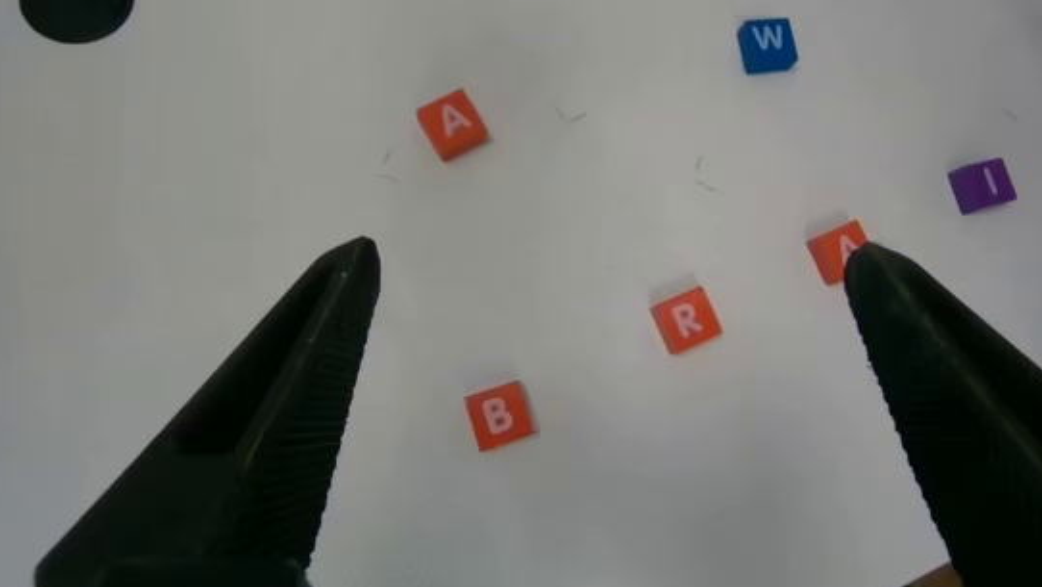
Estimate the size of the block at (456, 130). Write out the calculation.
Actual size ≈ 3.2 cm
Edge pixels: (439, 100), (467, 150)
Size in the image = √((467 - 439)² + (150 - 100)²) = 57 px
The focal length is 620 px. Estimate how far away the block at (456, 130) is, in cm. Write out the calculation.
Distance from the camera = focal length × actual size / size in the image = 620 × 3.2 / 57 = 34.8 cm
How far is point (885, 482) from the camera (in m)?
0.359
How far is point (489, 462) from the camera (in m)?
0.331
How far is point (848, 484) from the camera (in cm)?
35.5
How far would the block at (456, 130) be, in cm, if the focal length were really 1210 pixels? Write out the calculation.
Distance from the camera = focal length × actual size / size in the image = 1210 × 3.2 / 57 = 67.9 cm
